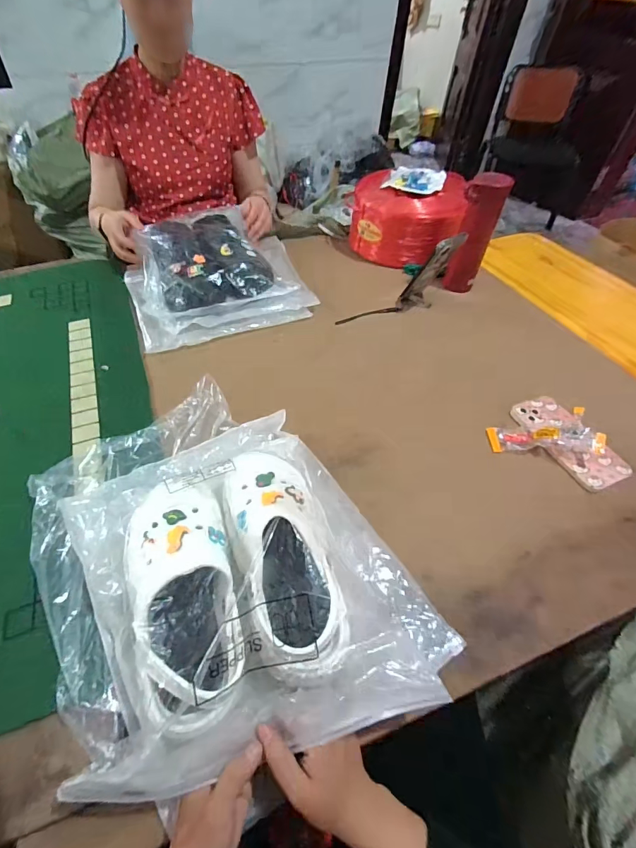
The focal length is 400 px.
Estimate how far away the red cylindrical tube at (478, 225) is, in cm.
81.0
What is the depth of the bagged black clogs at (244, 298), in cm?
83.8
